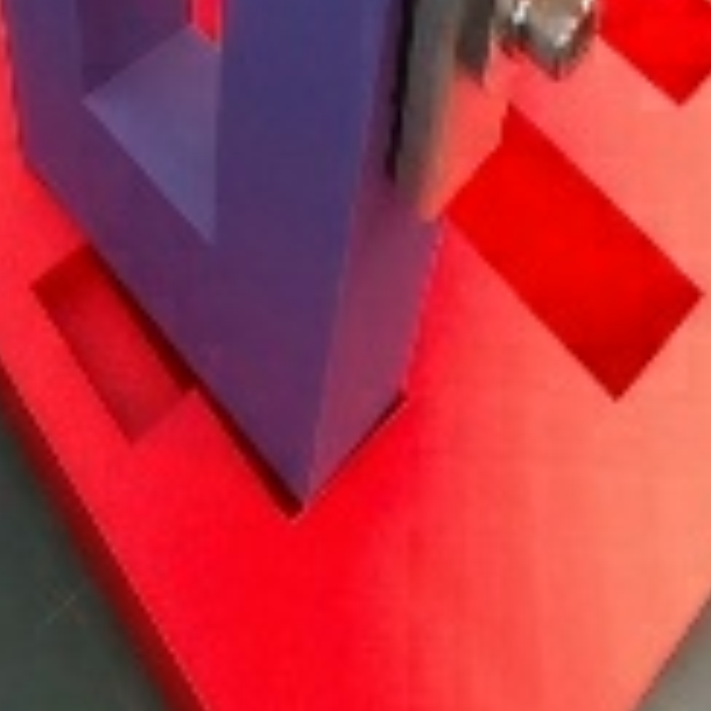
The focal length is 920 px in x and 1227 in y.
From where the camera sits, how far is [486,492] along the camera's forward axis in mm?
192

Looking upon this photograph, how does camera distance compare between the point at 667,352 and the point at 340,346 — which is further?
the point at 667,352

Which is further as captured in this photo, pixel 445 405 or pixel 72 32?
pixel 445 405

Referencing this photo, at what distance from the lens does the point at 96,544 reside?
0.644 ft

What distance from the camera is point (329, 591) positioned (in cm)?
18.1

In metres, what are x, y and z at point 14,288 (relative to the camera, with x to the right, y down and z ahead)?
(-0.078, -0.011, 0.204)

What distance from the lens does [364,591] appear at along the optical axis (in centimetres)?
18.1

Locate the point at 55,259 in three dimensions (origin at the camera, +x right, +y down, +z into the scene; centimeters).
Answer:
(-7.0, -1.7, 20.8)

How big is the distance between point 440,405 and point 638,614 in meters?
0.050

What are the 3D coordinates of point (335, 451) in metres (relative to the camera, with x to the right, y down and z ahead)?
(-0.004, 0.014, 0.183)

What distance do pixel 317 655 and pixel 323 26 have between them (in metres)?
0.091

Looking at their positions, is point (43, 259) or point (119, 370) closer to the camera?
point (43, 259)

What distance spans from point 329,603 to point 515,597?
0.119 ft

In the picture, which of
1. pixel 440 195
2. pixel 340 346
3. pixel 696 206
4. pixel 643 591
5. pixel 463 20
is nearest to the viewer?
pixel 463 20

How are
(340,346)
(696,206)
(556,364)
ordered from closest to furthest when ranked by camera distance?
(340,346) < (556,364) < (696,206)

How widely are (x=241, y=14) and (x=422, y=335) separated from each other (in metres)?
0.083

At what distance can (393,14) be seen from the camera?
0.120m

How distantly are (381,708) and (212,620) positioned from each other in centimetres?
3.4

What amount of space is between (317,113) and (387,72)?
0.045 ft

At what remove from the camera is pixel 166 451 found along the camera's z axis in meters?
0.190

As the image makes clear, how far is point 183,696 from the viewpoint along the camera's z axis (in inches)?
7.33

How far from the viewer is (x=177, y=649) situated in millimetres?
174

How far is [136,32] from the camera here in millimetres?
191
